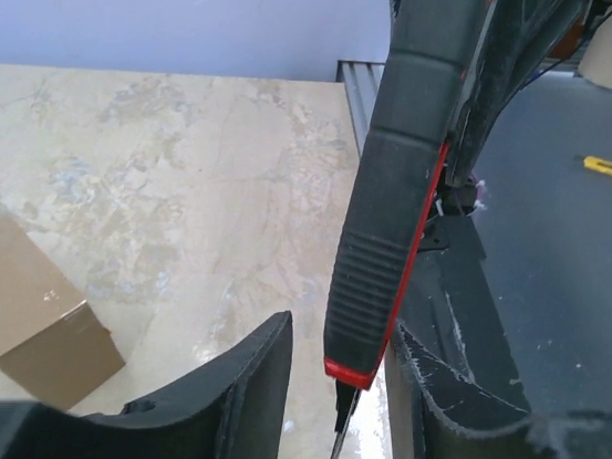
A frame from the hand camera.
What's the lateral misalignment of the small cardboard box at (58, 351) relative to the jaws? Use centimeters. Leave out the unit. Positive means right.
-20.3
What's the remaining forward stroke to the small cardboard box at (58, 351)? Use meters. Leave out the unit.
0.070
